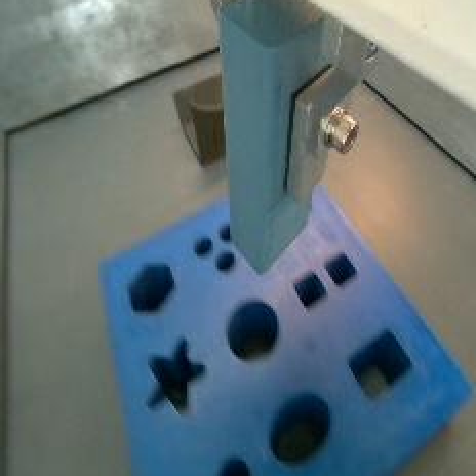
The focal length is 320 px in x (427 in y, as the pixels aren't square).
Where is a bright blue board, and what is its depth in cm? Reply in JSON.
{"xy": [347, 360], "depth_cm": 24.3}
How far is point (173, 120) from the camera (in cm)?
51.0
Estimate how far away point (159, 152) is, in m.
0.470
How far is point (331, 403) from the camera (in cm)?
22.7
